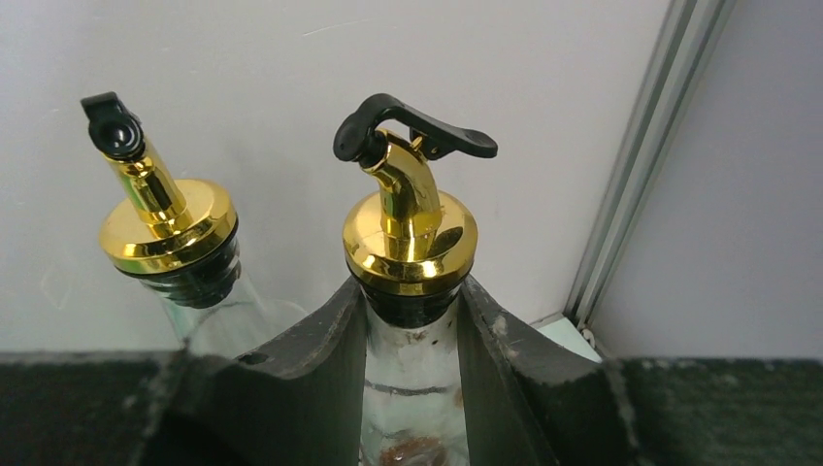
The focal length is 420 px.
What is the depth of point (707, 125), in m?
0.359
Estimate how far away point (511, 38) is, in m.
0.290
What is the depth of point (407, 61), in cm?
26.8
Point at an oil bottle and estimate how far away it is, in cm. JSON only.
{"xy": [170, 228], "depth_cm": 10.9}
